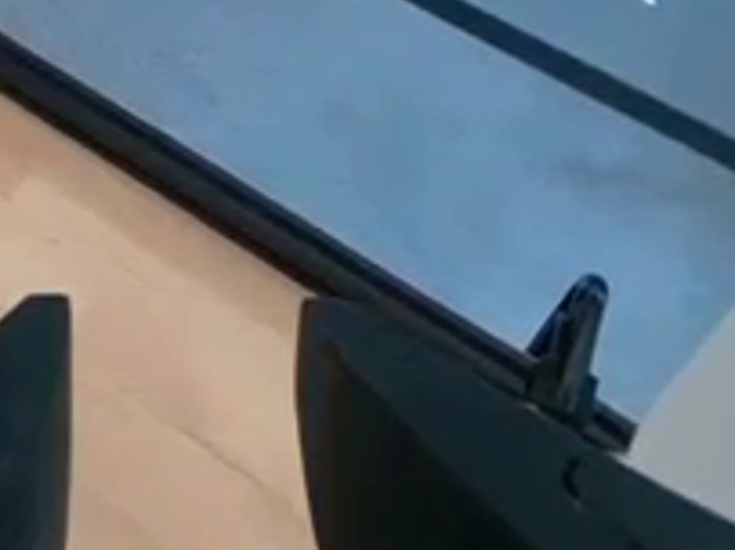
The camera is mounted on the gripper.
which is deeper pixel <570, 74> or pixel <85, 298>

pixel <570, 74>

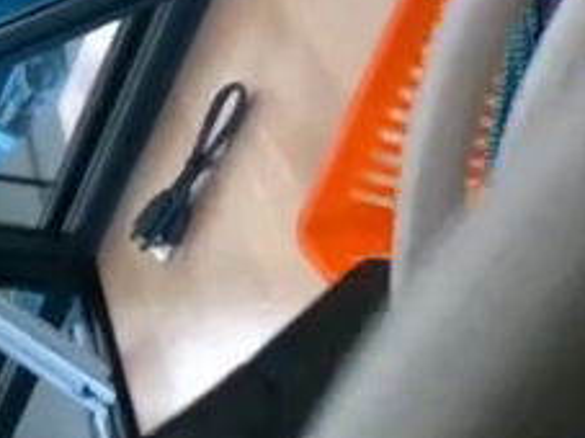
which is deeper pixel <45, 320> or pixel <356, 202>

pixel <45, 320>

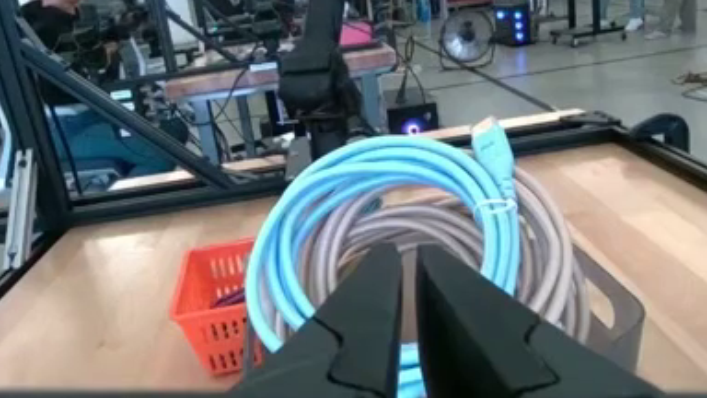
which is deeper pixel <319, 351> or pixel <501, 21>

pixel <501, 21>

